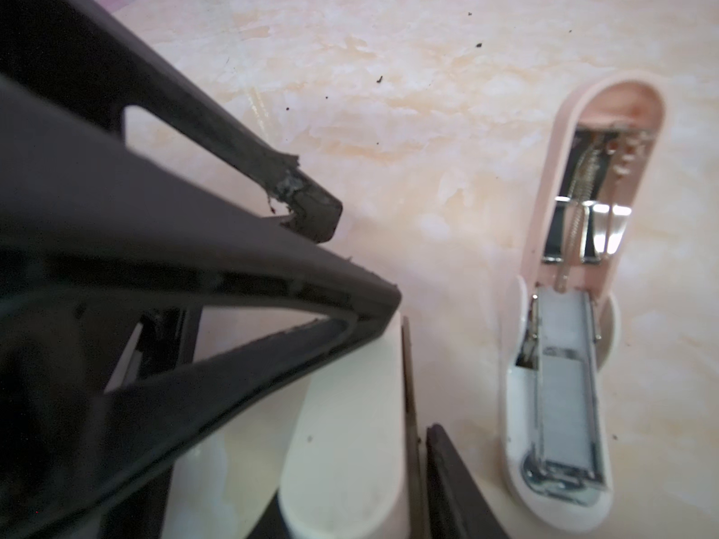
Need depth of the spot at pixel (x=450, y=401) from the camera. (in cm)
approx. 10.3 centimeters

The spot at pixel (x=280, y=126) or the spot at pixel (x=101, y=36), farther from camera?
the spot at pixel (x=280, y=126)

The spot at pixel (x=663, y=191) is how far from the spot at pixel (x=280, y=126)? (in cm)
approx. 21.6 centimeters

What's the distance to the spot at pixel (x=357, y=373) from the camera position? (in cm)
approx. 7.8 centimeters

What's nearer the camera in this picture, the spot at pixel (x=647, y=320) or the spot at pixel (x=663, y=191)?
the spot at pixel (x=647, y=320)

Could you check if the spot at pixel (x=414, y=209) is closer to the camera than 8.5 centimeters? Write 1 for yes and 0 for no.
0

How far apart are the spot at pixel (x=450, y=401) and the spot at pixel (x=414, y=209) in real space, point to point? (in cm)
approx. 8.5 centimeters

